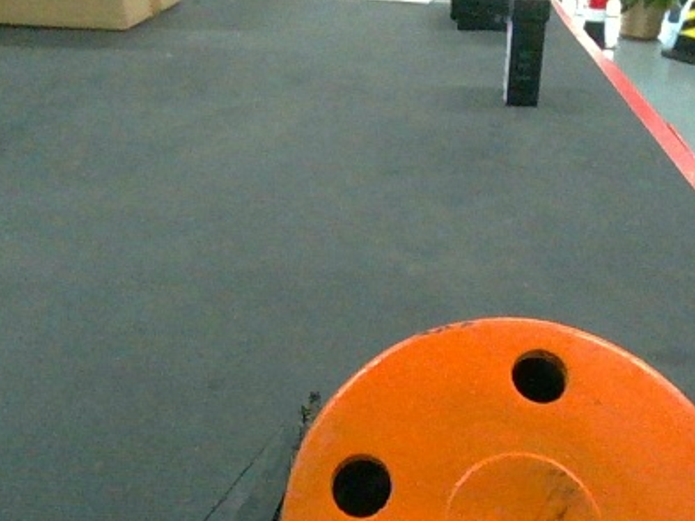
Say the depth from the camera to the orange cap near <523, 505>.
about 64 millimeters

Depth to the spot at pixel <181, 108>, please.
about 875 millimeters

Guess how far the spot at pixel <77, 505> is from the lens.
about 363 millimeters

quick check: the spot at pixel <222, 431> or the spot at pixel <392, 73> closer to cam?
the spot at pixel <222, 431>

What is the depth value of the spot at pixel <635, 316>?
about 504 millimeters

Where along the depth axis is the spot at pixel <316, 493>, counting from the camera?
about 67 millimeters

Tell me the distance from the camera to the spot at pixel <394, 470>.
about 66 millimeters

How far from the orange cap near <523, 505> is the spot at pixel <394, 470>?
about 12 millimeters

